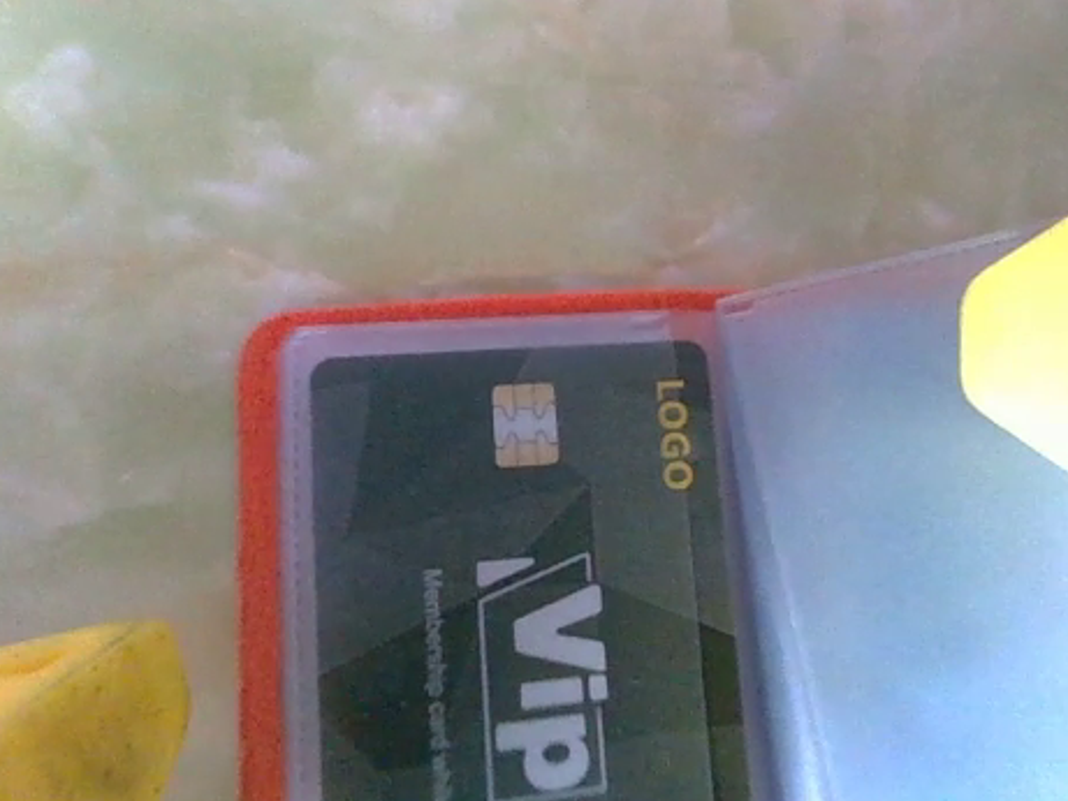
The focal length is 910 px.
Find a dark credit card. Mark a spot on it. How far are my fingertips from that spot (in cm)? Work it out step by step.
Where the fingertips would meet: pixel (633, 614), depth: about 9.5 cm
Dark credit card: pixel (534, 707), depth: about 11.8 cm
Forward = object depth - fingertip depth = 11.8 - 9.5 = 2.3 cm
Right of the fingertips: about -1.3 cm
Down from the fingertips: about 1.9 cm
Straight-line distance = sqrt(forward^2 + right^2 + down^2) = sqrt(2.3^2 + (-1.3)^2 + 1.9^2) = 3.3 cm
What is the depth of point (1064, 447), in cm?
8.9
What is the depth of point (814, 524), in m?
0.132
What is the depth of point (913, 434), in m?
0.135
